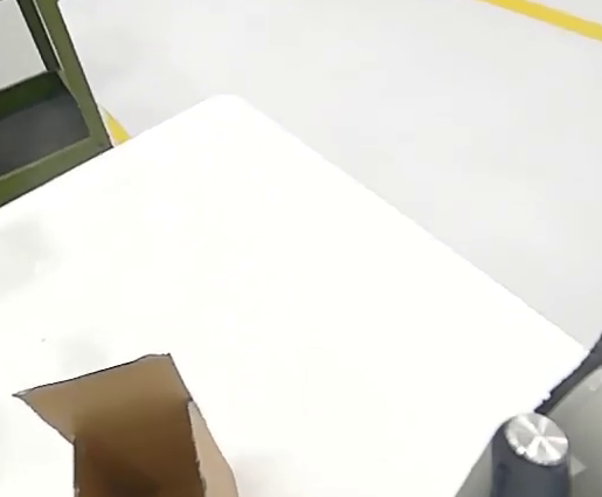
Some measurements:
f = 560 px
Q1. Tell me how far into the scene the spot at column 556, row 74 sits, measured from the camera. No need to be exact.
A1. From the viewpoint of this photo, the spot at column 556, row 74 is 1.67 m away.

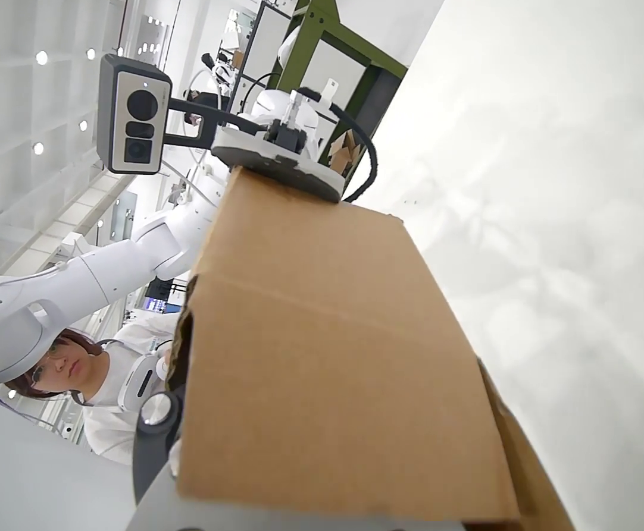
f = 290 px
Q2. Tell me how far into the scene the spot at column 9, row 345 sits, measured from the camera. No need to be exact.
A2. From the viewpoint of this photo, the spot at column 9, row 345 is 0.33 m away.

